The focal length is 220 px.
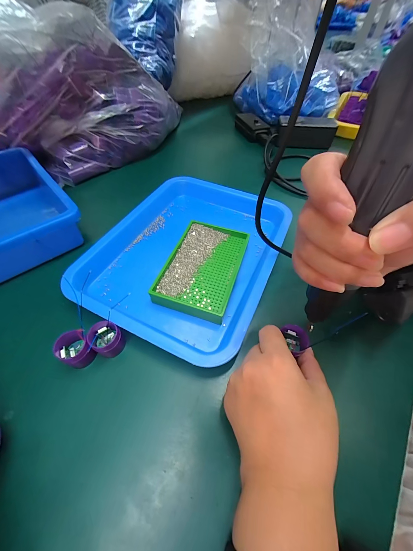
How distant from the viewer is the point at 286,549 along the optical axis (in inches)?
4.60

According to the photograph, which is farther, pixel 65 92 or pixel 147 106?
pixel 147 106

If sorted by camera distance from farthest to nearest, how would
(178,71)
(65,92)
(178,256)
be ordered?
(178,71) → (65,92) → (178,256)

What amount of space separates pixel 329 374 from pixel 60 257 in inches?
14.32

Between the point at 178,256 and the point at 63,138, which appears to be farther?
the point at 63,138

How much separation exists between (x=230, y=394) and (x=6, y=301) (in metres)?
0.28

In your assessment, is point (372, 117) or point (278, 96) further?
point (278, 96)

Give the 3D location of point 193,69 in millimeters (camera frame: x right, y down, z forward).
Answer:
(-40, -635, 687)

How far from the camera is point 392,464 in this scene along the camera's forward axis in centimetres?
18.5

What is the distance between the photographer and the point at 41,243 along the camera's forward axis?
28.2cm

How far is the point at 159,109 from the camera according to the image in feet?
1.51

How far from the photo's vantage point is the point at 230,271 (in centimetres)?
28.6

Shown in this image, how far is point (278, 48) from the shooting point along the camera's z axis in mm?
608

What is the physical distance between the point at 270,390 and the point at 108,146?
0.49m

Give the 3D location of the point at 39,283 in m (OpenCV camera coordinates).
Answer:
(-0.219, 0.010, 0.292)

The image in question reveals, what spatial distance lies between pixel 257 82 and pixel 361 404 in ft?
2.47

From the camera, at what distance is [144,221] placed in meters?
0.36

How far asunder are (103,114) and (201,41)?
49.9 cm

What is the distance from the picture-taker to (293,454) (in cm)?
14.0

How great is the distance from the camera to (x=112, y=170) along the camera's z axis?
46.5 cm

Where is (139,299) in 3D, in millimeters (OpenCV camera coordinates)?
(-84, 30, 278)

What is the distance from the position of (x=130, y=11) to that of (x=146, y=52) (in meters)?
0.11

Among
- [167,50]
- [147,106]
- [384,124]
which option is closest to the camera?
[384,124]
